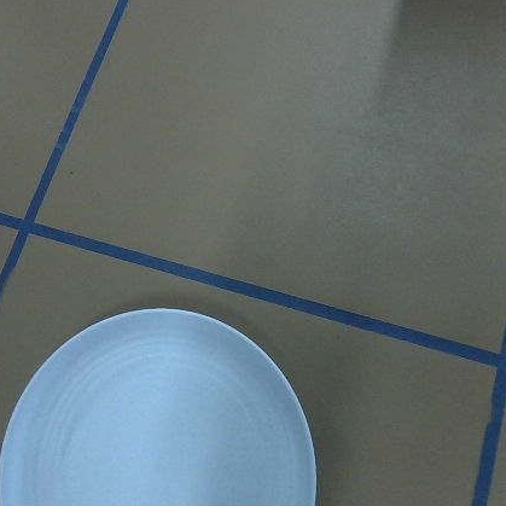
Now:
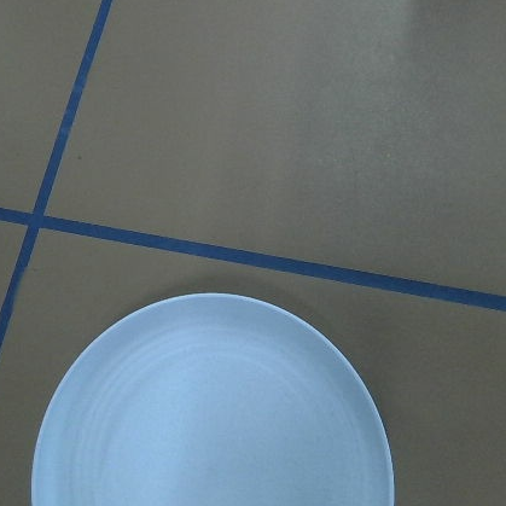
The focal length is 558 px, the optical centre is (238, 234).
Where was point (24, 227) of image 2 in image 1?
[15, 232]
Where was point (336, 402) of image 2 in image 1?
[275, 417]
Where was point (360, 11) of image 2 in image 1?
[337, 64]
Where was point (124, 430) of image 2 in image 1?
[87, 424]
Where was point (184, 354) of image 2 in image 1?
[146, 361]
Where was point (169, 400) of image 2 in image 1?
[129, 401]
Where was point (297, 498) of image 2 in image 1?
[233, 498]
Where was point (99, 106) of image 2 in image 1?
[93, 127]
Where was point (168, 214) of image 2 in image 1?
[145, 232]
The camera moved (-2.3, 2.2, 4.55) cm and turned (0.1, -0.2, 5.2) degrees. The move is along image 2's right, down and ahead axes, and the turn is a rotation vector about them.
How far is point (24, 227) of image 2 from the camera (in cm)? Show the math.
In image 1: (15, 232)
Lens distortion: small
With the camera's turn undone = (15, 232) rotated by (-0.1, 0.2, -5.2) degrees = (18, 253)
Disparity in y = 253 - 227 = 26 px
Pixels from centre = 253 - 234 = 19 px
Depth = (focal length * move down - pixels from centre * move ahead) / disparity = (558 * 2.2 - 19 * 4.55) / 26 = (1227.6 - 86.45) / 26 = 1141.15 / 26 = 43.9 cm
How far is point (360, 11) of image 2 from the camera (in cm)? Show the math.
In image 1: (337, 64)
Lens distortion: small
With the camera's turn undone = (337, 64) rotated by (-0.1, 0.2, -5.2) degrees = (323, 57)
Disparity in y = 57 - 11 = 46 px
Pixels from centre = 57 - 234 = -177 px
Depth = (focal length * move down - pixels from centre * move ahead) / disparity = (558 * 2.2 - (-177) * 4.55) / 46 = (1227.6 - (-805.35)) / 46 = 2032.95 / 46 = 44.2 cm
